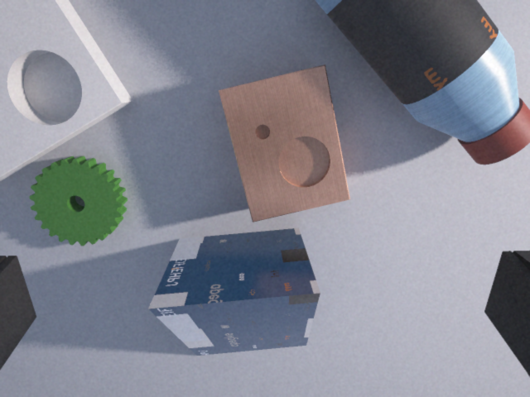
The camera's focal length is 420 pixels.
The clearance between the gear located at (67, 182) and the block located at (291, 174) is 6.0cm.
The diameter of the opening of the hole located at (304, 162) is 2.4cm.
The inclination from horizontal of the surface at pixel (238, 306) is 44°.
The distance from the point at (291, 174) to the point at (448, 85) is 7.5cm.
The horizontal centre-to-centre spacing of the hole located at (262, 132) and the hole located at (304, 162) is 2.3cm.
